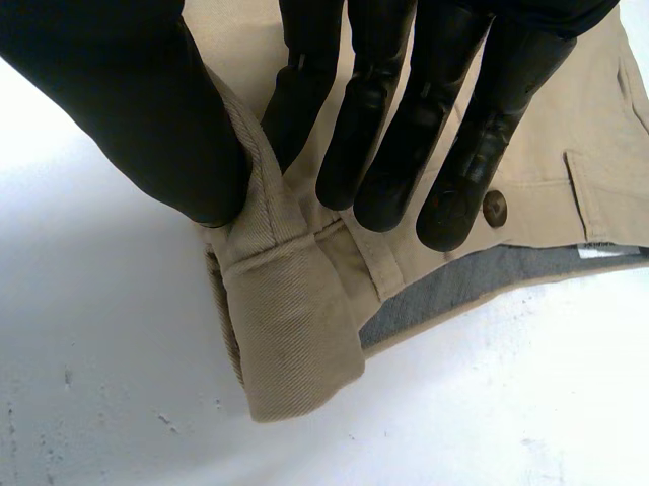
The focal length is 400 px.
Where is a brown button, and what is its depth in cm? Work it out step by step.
Pixel: (494, 205)
Opposite edges: (494, 190), (494, 227)
Apparent size = 227 - 190 = 37 px
Real size ≈ 2.1 cm
Distance = focal length · real size / apparent size = 400 · 2.1 / 37 = 22.7 cm
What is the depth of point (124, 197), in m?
0.142
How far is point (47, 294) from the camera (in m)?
0.128
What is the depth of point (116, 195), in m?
0.141
